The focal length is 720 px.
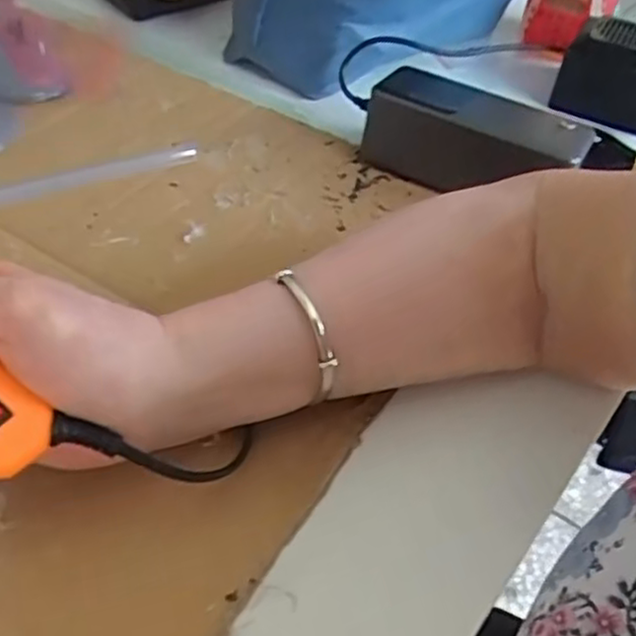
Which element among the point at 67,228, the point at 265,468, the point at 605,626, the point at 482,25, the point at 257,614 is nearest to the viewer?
the point at 605,626

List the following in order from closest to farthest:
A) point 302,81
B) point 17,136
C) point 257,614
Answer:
point 257,614, point 17,136, point 302,81

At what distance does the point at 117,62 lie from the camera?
1.707 feet

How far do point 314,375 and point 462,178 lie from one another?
0.651 feet

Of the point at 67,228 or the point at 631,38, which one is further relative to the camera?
the point at 631,38

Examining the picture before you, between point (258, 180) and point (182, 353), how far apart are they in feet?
0.651

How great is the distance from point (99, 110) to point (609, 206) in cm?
34.0

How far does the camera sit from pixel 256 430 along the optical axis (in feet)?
1.023

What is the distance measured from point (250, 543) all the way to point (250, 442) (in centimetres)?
4.2

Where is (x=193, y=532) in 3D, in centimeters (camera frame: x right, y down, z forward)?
(-4.9, 8.4, 28.5)

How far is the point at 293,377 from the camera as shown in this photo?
0.297m

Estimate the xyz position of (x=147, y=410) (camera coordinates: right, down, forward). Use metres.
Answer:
(-0.063, 0.034, 0.270)

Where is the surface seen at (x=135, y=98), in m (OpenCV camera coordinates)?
(-0.126, -0.152, 0.496)

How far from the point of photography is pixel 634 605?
0.753 ft

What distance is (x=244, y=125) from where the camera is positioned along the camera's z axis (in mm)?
489

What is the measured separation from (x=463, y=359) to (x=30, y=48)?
386 mm

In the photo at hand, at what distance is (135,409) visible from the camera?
26.6 cm

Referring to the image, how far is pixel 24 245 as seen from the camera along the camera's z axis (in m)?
0.397

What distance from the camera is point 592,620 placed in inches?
9.40

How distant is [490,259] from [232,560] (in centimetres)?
16.7

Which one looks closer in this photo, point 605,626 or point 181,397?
point 605,626

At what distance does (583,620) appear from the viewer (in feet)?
0.790

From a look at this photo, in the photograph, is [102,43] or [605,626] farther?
[102,43]
